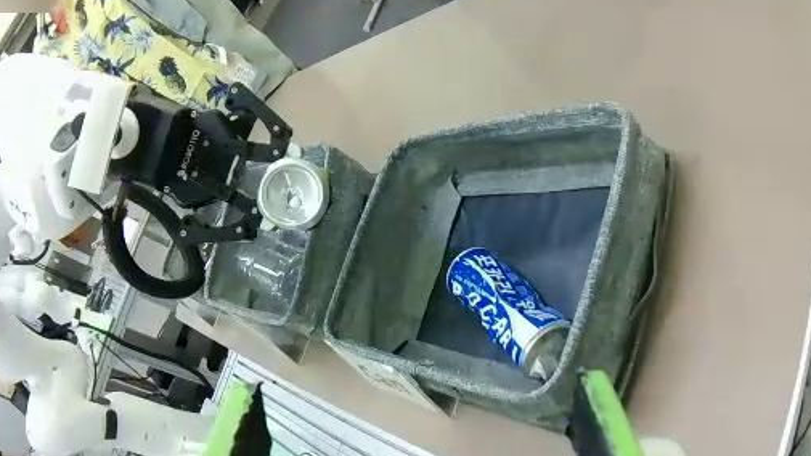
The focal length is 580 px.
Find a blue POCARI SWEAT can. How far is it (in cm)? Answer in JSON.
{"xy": [524, 325], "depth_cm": 41.2}
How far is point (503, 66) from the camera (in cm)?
65.9
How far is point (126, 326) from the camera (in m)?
2.260
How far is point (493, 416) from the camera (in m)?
0.462
